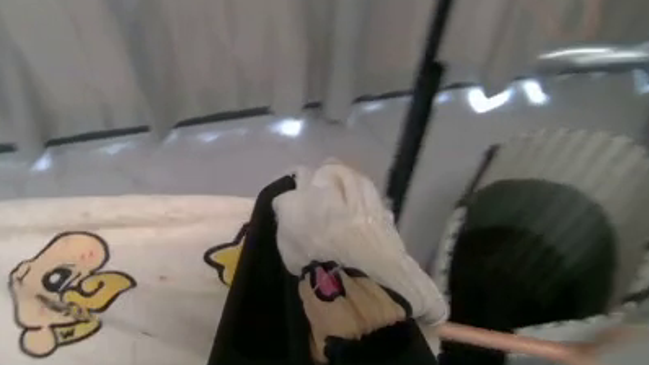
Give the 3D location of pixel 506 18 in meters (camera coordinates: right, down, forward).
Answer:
(0.497, -0.454, 1.558)

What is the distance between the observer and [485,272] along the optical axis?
131.5cm

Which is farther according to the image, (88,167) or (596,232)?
(88,167)

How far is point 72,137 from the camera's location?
60.27 inches

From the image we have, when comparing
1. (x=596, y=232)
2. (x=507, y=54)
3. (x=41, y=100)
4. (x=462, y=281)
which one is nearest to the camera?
(x=596, y=232)

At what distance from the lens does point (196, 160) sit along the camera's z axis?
60.69 inches

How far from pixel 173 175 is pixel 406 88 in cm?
77.8

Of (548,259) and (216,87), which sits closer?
(548,259)

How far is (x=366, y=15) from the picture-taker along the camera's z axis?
1392 millimetres

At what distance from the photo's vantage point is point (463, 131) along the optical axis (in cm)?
168.6

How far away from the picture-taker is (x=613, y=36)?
1.781 metres

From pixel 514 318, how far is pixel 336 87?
2.511ft

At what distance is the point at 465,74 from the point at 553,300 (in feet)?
2.599

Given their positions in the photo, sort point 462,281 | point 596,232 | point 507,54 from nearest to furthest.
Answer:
1. point 596,232
2. point 462,281
3. point 507,54

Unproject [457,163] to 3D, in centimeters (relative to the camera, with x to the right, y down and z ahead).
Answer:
(38.1, -5.2, 160.6)

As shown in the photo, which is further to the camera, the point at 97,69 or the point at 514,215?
the point at 97,69

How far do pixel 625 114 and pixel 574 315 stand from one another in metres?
0.918

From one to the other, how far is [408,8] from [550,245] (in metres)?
0.713

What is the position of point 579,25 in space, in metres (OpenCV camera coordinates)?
(0.709, -0.441, 1.601)

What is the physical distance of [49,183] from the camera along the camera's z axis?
1.451m

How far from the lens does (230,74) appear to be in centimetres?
155.0

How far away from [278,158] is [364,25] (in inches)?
17.48

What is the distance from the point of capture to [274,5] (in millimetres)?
1406
